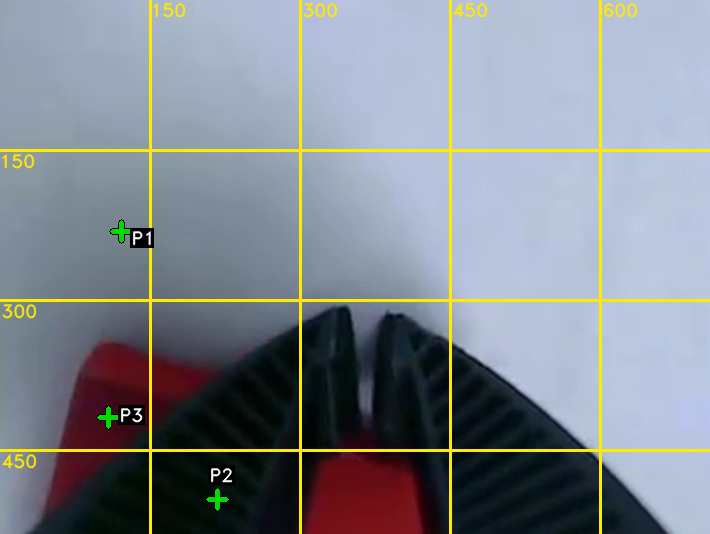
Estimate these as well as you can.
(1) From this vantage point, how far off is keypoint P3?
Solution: 126 millimetres
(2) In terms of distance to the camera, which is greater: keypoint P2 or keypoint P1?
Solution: keypoint P1
